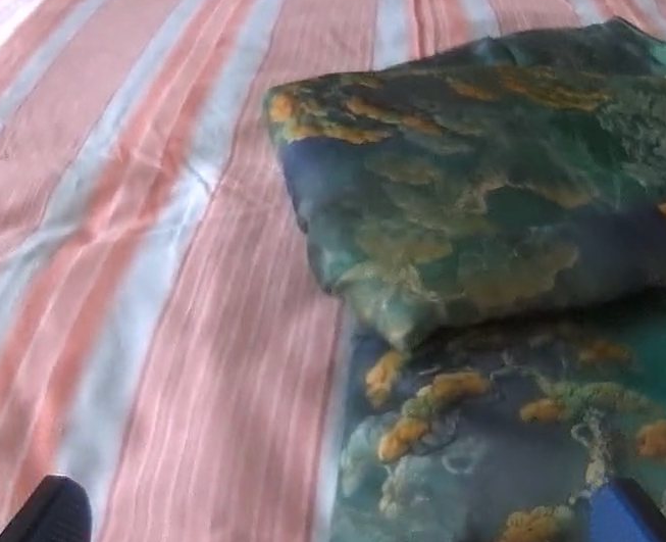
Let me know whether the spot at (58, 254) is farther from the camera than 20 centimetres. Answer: Yep
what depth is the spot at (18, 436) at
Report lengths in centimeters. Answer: 24.5 centimetres
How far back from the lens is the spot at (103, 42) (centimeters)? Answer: 52.4 centimetres
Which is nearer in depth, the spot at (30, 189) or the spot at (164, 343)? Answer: The spot at (164, 343)
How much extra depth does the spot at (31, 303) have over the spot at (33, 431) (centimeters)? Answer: 5.3 centimetres
